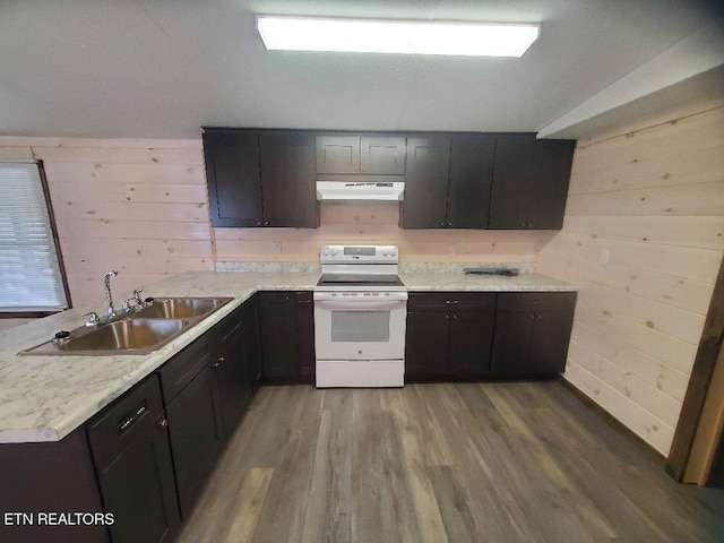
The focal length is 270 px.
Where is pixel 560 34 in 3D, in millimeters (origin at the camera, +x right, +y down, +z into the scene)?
(911, -1087, 1240)

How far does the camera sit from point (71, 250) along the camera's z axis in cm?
266

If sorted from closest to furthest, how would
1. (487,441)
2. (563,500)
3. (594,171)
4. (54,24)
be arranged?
(54,24)
(563,500)
(487,441)
(594,171)

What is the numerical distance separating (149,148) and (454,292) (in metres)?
3.11

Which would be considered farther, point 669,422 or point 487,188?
point 487,188

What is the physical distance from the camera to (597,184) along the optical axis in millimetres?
2201

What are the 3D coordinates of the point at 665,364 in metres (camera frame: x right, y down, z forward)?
(1.92, 0.59, 1.71)

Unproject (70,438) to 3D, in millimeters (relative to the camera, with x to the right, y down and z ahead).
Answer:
(-885, 507, 821)

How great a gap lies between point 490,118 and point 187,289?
108 inches

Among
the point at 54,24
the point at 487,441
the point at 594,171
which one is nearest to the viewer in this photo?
the point at 54,24

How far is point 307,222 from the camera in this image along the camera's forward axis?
2.47 meters

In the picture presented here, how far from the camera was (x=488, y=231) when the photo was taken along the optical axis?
2.84 meters

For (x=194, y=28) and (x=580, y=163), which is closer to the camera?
(x=194, y=28)

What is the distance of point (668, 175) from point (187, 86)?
307cm

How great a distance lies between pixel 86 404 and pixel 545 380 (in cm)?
323

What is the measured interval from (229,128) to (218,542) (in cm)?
275

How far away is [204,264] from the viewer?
2785mm

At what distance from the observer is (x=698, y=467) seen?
5.12 feet

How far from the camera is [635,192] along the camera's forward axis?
74.7 inches

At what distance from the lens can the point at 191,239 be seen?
2.72 m

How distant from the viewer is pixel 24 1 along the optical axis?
1079 millimetres

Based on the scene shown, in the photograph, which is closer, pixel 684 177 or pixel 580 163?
pixel 684 177

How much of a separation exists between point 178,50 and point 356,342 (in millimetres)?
2192
